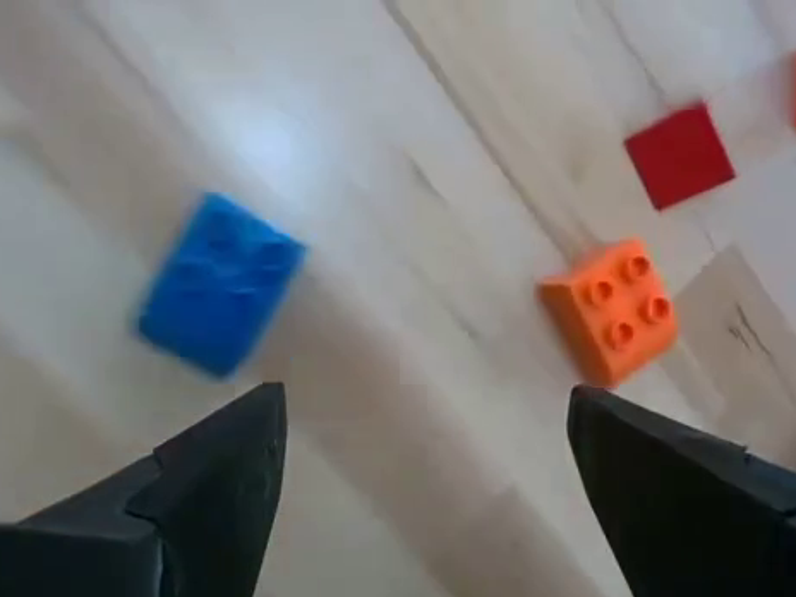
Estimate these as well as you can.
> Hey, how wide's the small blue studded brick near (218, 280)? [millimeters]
Just about 33 mm.
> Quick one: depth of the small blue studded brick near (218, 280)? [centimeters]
Roughly 15.2 cm from the viewpoint.
